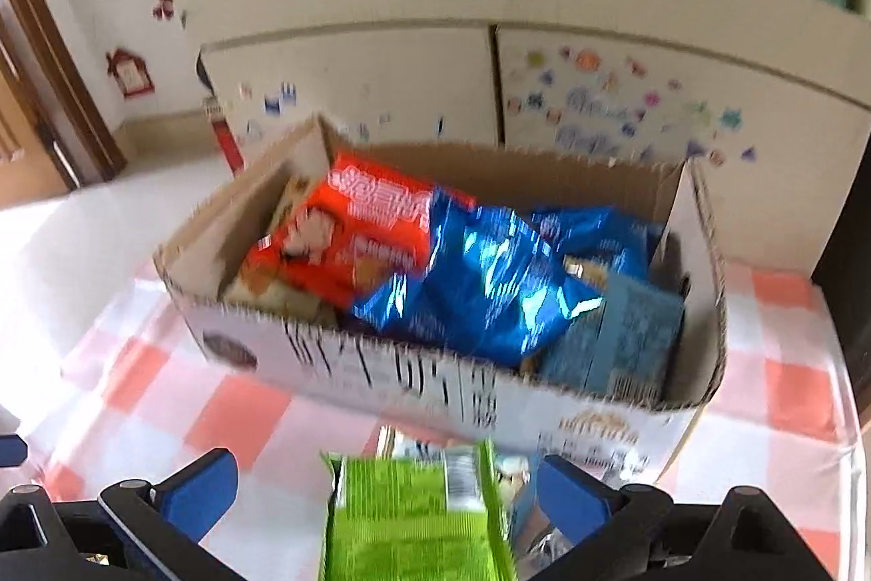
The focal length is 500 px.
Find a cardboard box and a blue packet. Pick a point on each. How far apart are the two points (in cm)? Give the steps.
Cardboard box: at (447, 393), depth ≈ 21.9 cm
Blue packet: at (495, 294), depth ≈ 19.9 cm
Offset across the image ≈ 4.6 cm
Depth offset = 21.9 - 19.9 = 2.0 cm
Straight-line distance = √(offset across the image² + depth offset²) = √(4.6² + 2.0²) = 5.0 cm
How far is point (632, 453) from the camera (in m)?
0.196
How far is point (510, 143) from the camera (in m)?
0.329
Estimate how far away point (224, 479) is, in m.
0.117
